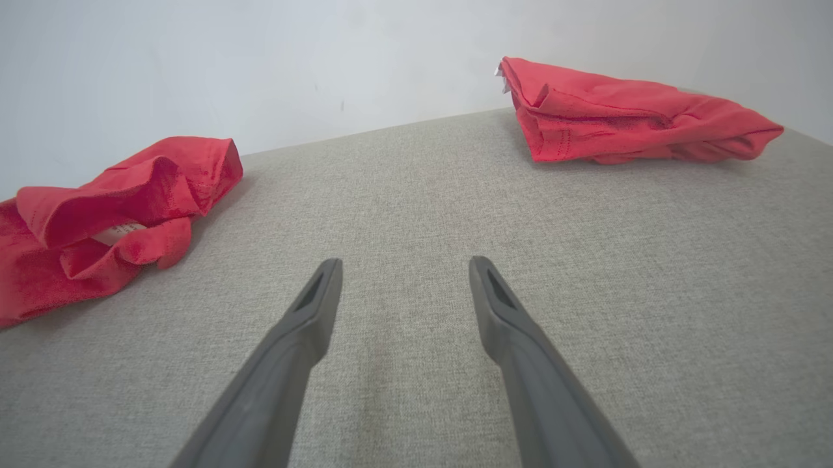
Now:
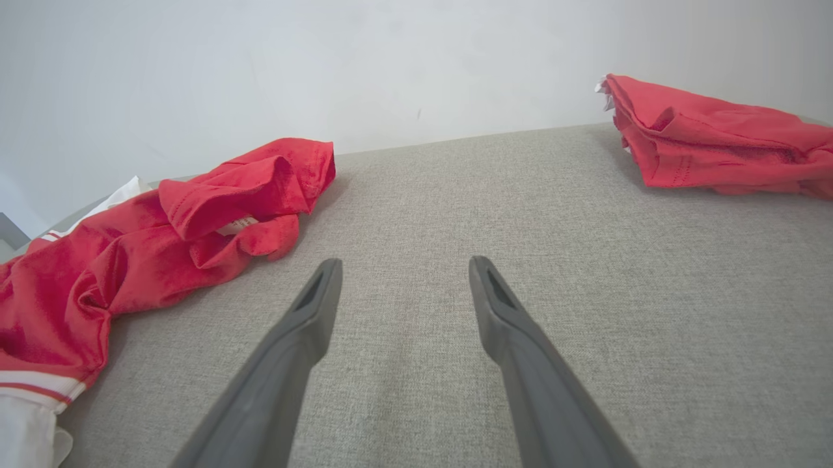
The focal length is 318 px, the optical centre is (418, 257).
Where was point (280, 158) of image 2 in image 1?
[162, 158]
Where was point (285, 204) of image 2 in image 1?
[172, 206]
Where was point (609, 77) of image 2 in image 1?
[504, 59]
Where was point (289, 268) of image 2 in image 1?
[181, 274]
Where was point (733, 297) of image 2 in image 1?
[603, 258]
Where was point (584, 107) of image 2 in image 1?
[500, 93]
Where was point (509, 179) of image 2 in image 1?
[413, 165]
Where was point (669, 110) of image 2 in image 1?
[545, 87]
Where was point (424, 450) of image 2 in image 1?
[302, 443]
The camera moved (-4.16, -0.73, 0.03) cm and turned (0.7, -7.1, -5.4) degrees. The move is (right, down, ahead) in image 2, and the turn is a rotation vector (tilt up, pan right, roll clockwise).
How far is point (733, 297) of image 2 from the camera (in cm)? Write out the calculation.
Same point in image 1: (603, 258)
Lens distortion: too large to triangulate
Estimated depth ≈ 15.7 cm
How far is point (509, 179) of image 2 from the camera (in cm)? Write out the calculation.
Same point in image 1: (413, 165)
Lens distortion: small
Without the rotation = (413, 165) rotated by (-0.7, 7.1, 5.4) degrees = (461, 170)
Parallax in x = 461 − 509 = -48 px
Pixels from centre = 461 − 418 = 43 px
Depth = (focal length × move right − pixels from centre × move ahead) ÷ parallax = (318 × (-4.16) − 43 × 0.03) ÷ (-48) = (-1322.88 − 1.29) ÷ (-48) = -1324.17 ÷ (-48) = 27.6 cm
